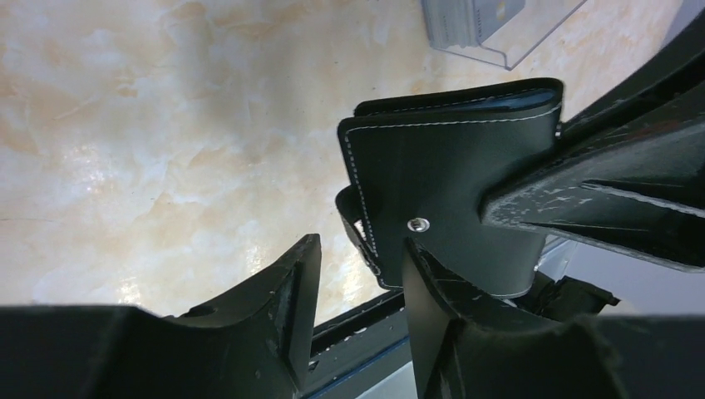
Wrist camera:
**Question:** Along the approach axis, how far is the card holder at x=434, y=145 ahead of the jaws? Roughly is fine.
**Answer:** 12 mm

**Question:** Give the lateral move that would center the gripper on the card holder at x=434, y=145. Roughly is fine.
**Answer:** right 26 mm

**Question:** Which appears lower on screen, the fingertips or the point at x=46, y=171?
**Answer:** the fingertips

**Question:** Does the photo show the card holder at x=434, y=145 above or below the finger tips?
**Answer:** above

